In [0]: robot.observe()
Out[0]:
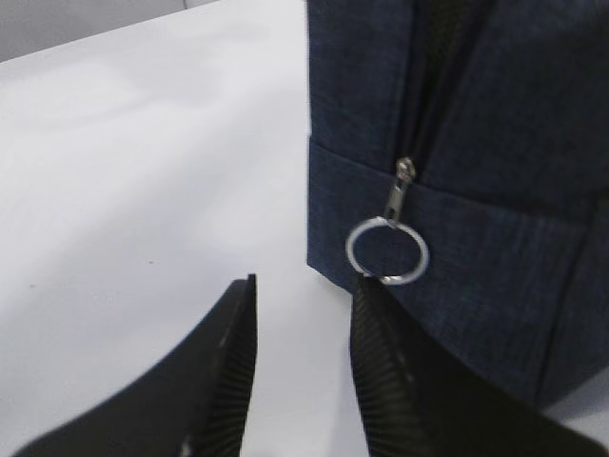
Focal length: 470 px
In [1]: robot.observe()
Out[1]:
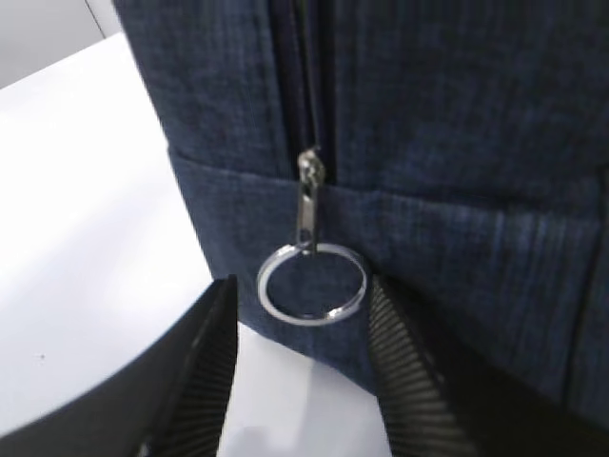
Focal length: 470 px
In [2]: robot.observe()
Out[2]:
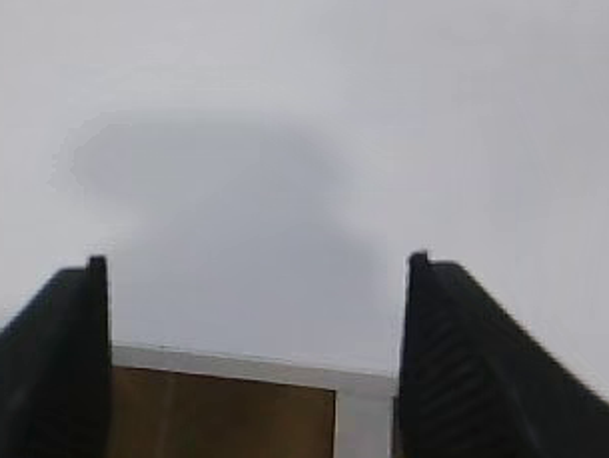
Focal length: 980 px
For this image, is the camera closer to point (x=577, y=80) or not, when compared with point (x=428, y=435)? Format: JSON {"result": false}
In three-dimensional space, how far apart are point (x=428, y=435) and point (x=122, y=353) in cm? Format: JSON {"result_cm": 22.9}
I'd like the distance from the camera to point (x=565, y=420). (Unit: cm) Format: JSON {"result_cm": 8.6}
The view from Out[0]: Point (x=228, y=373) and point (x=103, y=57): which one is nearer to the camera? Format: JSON {"result": "point (x=228, y=373)"}
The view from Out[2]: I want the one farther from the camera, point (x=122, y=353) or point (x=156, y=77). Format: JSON {"result": "point (x=156, y=77)"}
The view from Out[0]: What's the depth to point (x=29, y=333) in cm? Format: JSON {"result_cm": 23.8}
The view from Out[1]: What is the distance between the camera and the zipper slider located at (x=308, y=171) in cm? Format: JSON {"result_cm": 10.0}
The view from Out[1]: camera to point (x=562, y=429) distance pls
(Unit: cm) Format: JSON {"result_cm": 6.0}
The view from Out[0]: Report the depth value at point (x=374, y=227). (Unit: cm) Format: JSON {"result_cm": 17.3}
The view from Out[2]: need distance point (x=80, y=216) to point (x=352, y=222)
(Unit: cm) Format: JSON {"result_cm": 9.7}
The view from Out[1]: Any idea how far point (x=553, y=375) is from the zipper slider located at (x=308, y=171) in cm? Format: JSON {"result_cm": 7.5}
